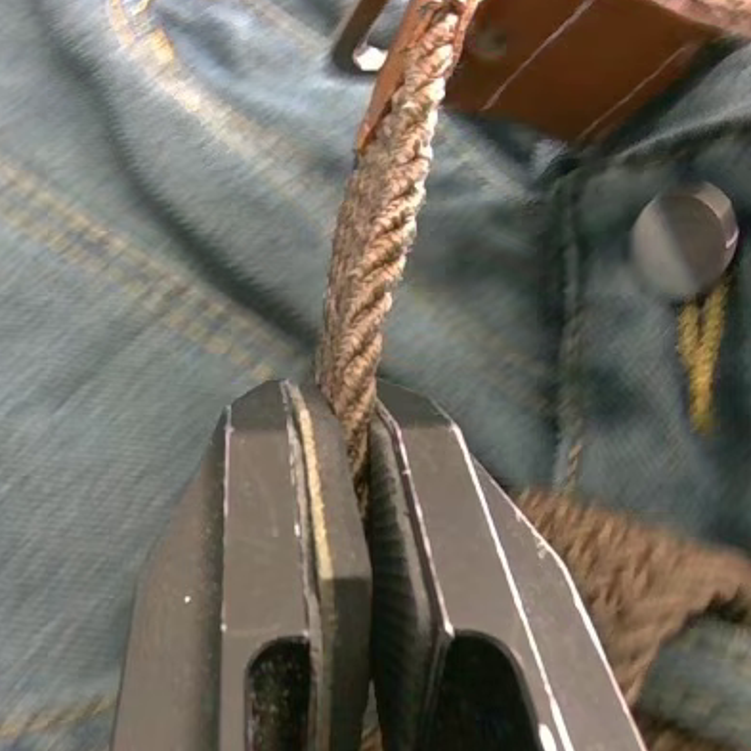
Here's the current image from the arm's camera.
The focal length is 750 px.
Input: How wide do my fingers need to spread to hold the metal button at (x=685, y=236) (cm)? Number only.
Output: 1.7
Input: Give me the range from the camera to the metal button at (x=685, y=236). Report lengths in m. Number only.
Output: 0.117
